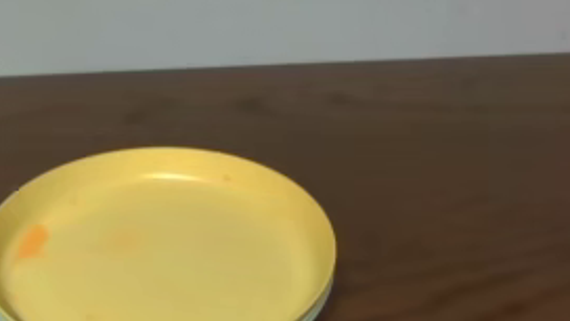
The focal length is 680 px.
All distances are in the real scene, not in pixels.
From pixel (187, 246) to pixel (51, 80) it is 264 millimeters.
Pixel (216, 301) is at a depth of 348 millimeters.
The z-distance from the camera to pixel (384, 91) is 586 millimeters.
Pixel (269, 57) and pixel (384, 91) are 106 millimeters apart.
